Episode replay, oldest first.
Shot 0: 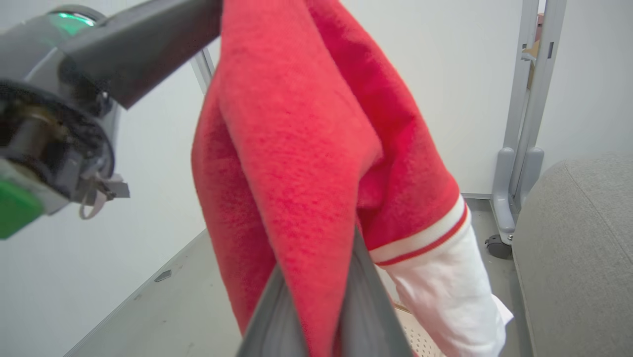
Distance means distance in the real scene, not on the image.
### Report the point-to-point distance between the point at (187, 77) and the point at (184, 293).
Approx. 70.2 centimeters.

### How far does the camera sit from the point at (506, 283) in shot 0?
Approx. 56.9 centimeters.

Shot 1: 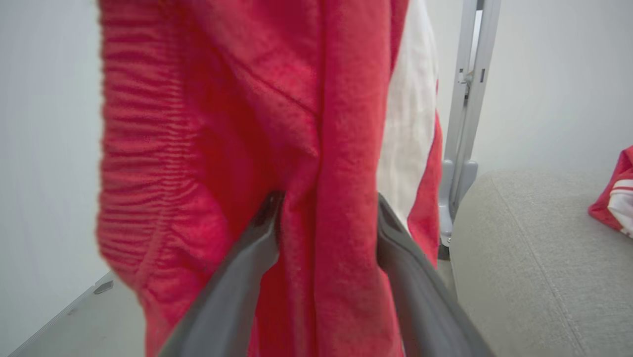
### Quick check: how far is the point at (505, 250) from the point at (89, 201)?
Approx. 94.4 centimeters.

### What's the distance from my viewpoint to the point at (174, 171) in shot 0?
Approx. 78.1 centimeters.

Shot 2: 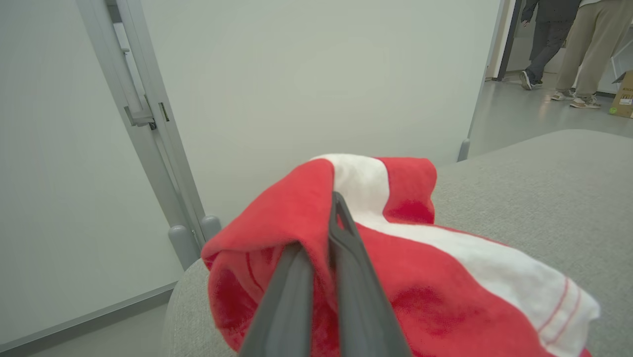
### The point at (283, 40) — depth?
Approx. 50.2 centimeters.

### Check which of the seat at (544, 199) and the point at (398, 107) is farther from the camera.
The point at (398, 107).

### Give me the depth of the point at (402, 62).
Approx. 66.8 centimeters.

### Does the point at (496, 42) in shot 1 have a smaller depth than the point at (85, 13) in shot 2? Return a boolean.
False

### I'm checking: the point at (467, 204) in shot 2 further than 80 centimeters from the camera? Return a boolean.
False

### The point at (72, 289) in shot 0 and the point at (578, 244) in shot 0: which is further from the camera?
The point at (72, 289) in shot 0.

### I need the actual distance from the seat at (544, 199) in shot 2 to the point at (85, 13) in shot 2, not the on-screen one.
Approx. 74.6 centimeters.

